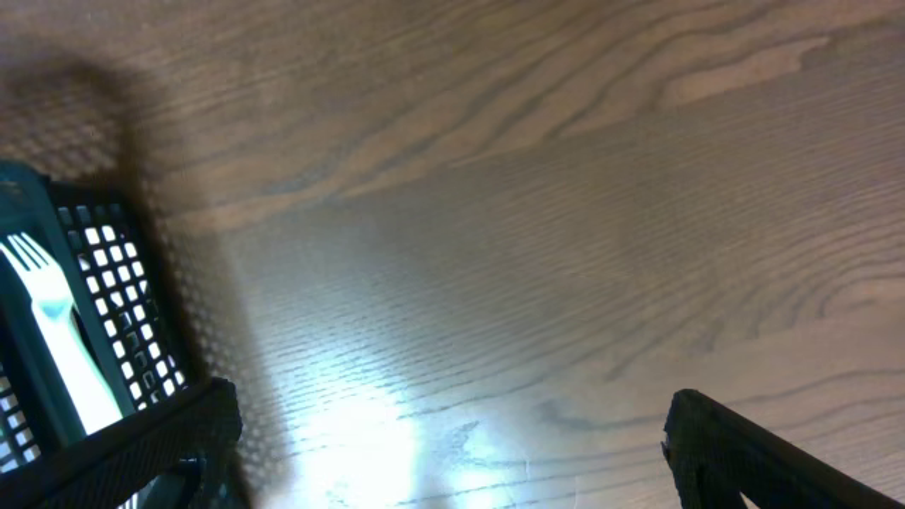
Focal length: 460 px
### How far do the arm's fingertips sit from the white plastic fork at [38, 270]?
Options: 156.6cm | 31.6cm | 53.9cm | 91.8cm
31.6cm

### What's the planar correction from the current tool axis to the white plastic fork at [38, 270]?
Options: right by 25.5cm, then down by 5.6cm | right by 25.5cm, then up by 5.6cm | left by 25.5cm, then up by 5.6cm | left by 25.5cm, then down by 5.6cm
left by 25.5cm, then down by 5.6cm

